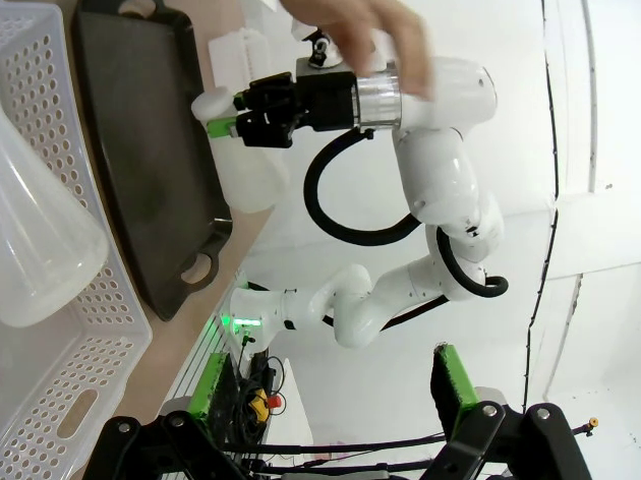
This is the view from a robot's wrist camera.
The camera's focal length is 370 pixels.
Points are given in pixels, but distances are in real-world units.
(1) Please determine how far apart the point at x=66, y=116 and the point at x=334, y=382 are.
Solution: approx. 2213 mm
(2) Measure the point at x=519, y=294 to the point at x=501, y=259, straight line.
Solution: approx. 267 mm
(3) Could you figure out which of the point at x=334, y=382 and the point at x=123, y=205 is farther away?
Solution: the point at x=334, y=382
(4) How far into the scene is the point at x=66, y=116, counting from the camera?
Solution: approx. 213 mm
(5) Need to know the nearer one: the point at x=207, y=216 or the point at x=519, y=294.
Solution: the point at x=207, y=216
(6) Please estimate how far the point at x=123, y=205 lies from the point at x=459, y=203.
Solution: approx. 402 mm
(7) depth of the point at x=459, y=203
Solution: approx. 440 mm
